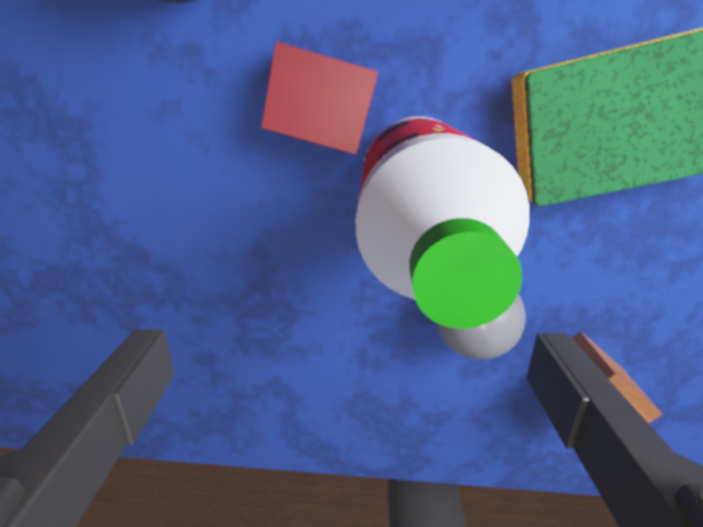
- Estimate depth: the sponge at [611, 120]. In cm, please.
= 21.5
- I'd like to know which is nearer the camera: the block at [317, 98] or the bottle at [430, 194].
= bottle
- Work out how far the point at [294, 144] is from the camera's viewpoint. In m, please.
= 0.257
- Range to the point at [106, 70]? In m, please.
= 0.245
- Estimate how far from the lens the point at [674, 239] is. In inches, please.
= 10.6
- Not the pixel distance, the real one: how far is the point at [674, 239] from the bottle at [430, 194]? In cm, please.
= 23.3
